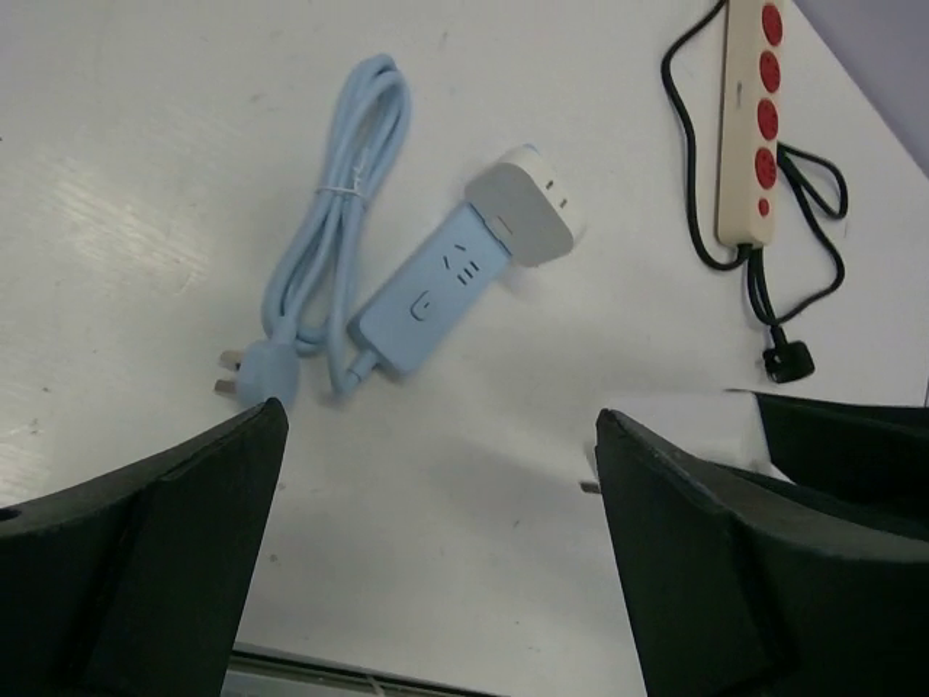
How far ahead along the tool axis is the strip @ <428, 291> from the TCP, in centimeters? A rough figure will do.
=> 16 centimeters.
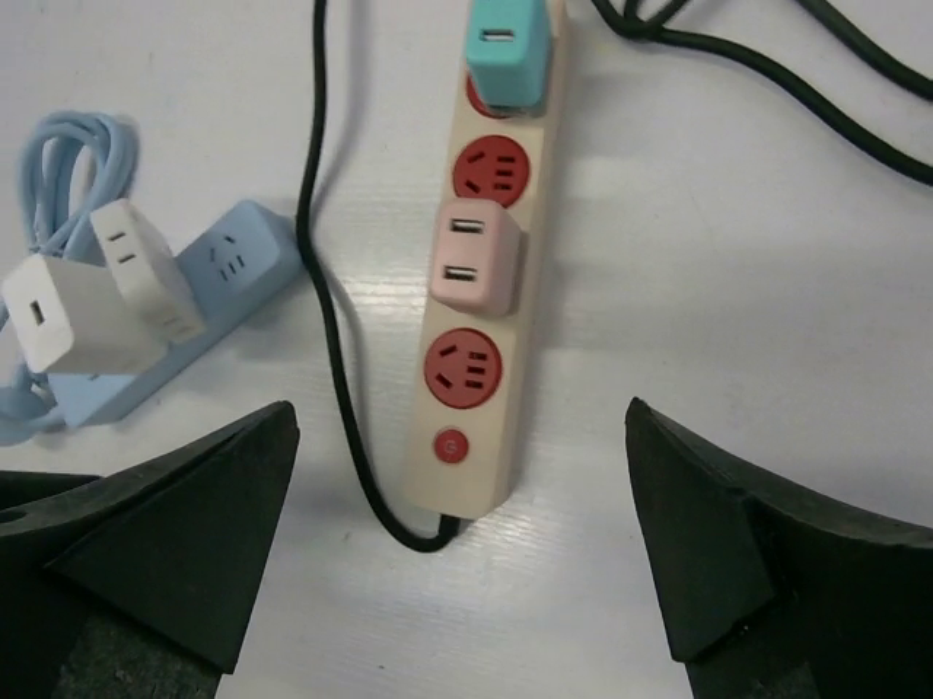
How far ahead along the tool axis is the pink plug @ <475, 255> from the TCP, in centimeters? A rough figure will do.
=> 9 centimeters.
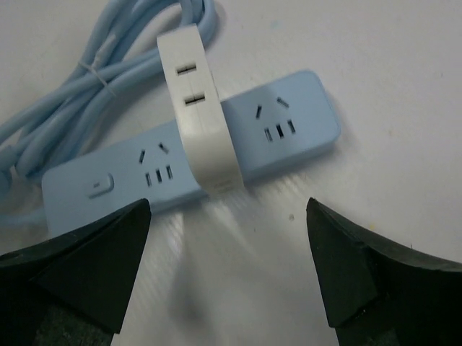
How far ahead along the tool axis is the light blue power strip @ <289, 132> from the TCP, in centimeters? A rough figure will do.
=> 3 centimeters.
